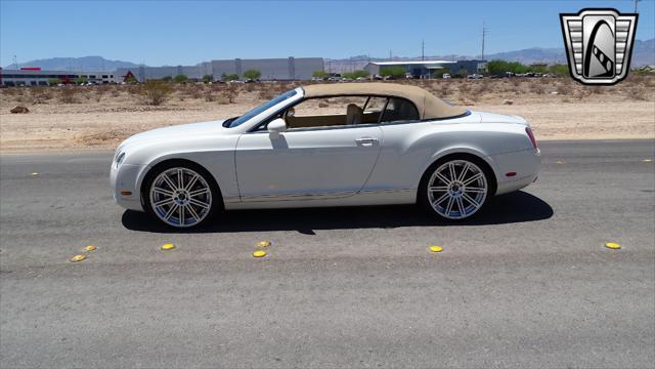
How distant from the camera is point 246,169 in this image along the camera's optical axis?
17.1ft

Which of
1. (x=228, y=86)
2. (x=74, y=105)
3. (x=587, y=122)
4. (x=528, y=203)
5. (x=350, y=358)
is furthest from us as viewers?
(x=228, y=86)

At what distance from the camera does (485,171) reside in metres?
5.48

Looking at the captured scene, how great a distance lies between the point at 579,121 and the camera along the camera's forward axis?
57.3 feet

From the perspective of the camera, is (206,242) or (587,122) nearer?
(206,242)

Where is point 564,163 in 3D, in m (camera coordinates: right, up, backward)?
(4.08, 0.36, -8.91)

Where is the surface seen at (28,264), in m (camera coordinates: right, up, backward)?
(-2.67, -0.72, -4.62)

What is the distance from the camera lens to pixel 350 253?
15.3 feet

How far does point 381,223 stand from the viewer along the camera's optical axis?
551 cm

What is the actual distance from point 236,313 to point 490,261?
220 cm

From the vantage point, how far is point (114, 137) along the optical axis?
14625mm

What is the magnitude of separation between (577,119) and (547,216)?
46.7 feet

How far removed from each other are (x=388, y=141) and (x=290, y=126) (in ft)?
3.64

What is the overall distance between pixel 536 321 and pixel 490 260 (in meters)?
1.06

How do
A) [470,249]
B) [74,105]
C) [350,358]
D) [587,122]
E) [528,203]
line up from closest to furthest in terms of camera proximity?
1. [350,358]
2. [470,249]
3. [528,203]
4. [587,122]
5. [74,105]

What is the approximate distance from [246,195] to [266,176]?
0.97ft

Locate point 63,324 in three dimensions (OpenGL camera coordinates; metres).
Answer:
(-1.79, -0.95, -3.53)

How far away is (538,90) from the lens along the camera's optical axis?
37250 mm

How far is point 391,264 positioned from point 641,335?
1.84 m

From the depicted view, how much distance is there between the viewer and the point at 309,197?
17.6ft

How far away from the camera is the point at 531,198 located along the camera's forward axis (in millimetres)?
6504

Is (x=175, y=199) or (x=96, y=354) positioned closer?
(x=96, y=354)

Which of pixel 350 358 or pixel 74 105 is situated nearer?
pixel 350 358
